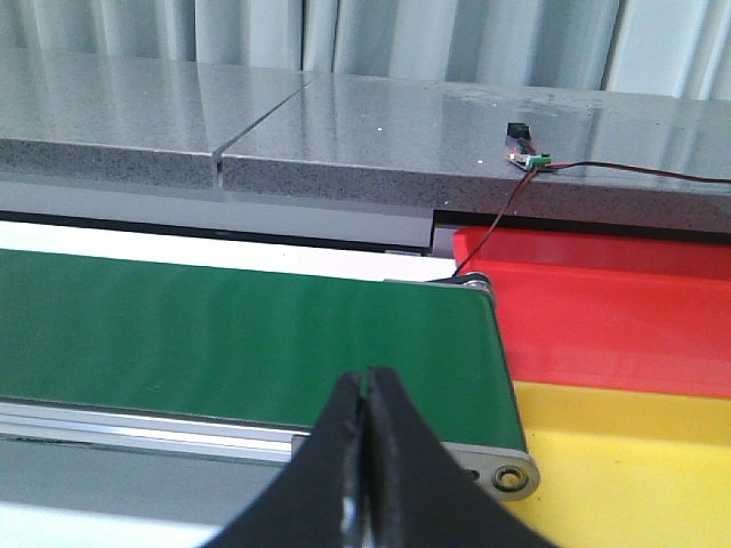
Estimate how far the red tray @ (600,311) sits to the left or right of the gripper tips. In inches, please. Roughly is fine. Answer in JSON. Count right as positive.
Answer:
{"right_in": 8}
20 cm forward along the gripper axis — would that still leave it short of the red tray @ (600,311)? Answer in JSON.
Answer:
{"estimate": true}
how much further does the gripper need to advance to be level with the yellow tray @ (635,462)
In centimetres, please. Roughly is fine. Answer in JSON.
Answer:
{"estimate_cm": 18}
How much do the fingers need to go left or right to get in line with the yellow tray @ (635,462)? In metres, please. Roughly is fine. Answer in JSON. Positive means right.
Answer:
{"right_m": 0.16}
